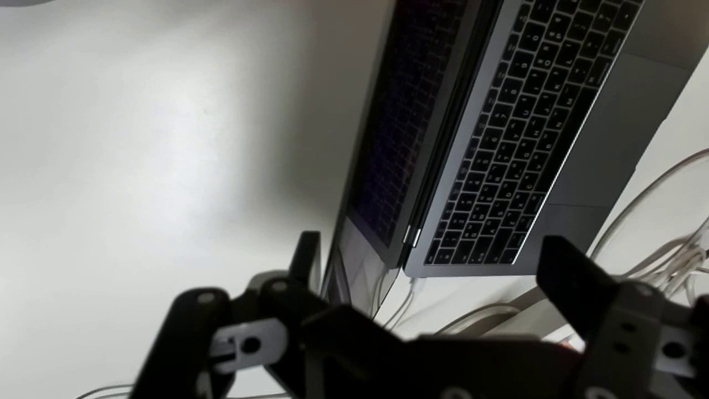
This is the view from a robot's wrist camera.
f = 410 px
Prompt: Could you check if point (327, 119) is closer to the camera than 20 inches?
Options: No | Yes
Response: Yes

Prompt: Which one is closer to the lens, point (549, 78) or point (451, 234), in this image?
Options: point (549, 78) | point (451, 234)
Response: point (549, 78)

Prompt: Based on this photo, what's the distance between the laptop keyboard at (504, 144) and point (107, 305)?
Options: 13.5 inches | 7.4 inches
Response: 13.5 inches

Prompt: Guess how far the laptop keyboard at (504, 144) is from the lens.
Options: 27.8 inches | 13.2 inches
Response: 13.2 inches

